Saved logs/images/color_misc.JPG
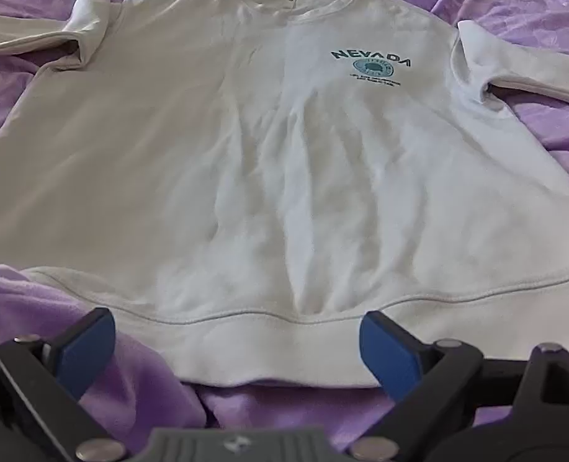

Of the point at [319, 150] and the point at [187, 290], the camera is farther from the point at [319, 150].
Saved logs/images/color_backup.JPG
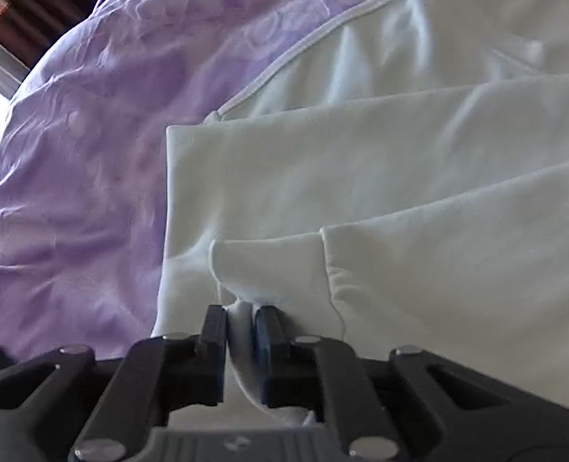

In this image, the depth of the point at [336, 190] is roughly 222 mm.
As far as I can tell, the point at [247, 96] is 280 mm from the camera.
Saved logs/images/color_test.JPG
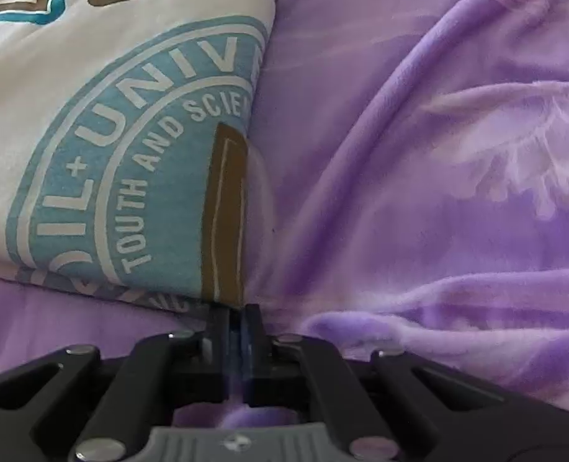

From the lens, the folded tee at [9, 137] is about 161 mm away.
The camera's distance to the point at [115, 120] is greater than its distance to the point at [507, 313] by 36 mm.
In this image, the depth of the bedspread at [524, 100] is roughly 160 mm.
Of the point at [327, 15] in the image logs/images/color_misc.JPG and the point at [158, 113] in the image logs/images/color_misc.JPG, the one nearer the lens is the point at [158, 113] in the image logs/images/color_misc.JPG.
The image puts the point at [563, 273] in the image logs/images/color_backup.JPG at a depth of 140 mm.
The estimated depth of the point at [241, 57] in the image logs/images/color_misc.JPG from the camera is 498 mm.
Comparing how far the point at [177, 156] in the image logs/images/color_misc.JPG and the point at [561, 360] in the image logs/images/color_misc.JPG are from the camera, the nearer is the point at [561, 360] in the image logs/images/color_misc.JPG.
